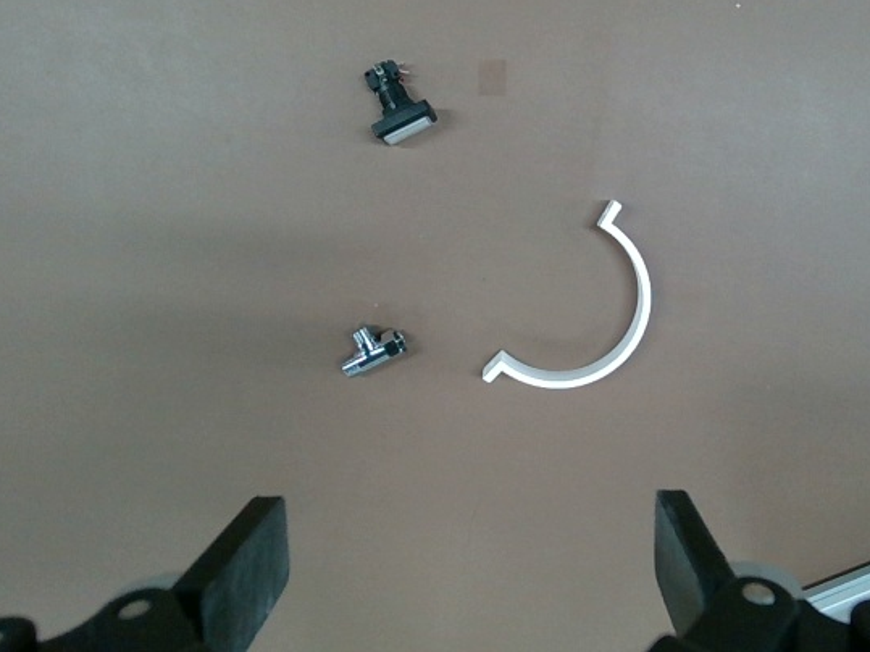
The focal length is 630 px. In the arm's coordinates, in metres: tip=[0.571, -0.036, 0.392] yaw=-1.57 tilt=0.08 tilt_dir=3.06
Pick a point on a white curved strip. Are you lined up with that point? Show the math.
White curved strip: pixel (546, 378)
Spot straight below the gripper: (505, 266)
Gap right in the picture ≈ 0.035 m
Gap up in the picture ≈ -0.101 m
Picture right, in the arm's axes = (cos(yaw), sin(yaw)) = (cos(-1.57), sin(-1.57)) = (0.001, -1.000)
Picture up, in the arm's axes = (-sin(yaw), cos(yaw)) = (1.000, 0.001)
Move = gap right × picture right + gap up × picture up = 0.035 × (0.001, -1.000) + (-0.101) × (1.000, 0.001) = (-0.101, -0.035) m
New position = tip + move = (0.571, -0.036) + (-0.101, -0.035) = (0.470, -0.071) m
Distance to move = √((-0.101)² + (-0.035)²) = 0.107 m
Lined up (within 0.02 m)? 0.107 ≥ 0.02, so no
